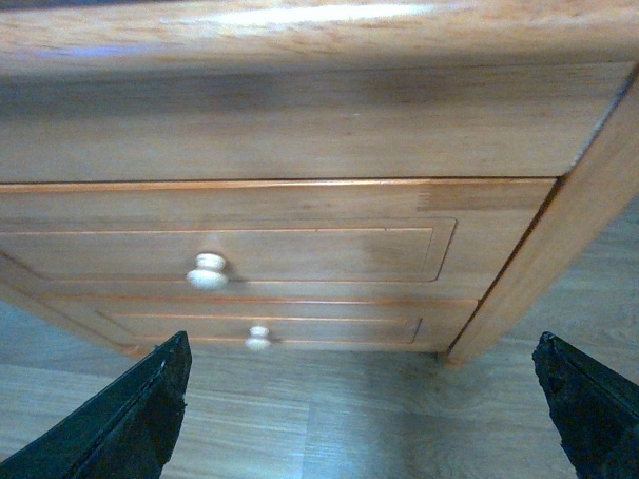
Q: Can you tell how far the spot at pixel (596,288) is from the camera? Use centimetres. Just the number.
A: 58.1
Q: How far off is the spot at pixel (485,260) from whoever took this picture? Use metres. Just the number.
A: 0.248
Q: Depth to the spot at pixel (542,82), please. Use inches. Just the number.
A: 5.2
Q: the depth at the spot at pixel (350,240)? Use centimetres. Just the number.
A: 23.2
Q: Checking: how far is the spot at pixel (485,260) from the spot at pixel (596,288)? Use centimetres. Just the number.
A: 44.5
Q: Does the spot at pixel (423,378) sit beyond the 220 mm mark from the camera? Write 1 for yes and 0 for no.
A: 1
